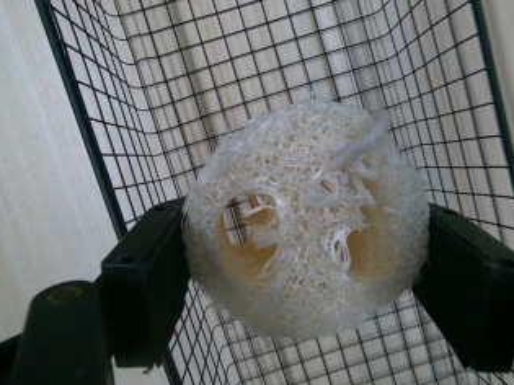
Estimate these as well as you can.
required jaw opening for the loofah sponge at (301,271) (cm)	5.8
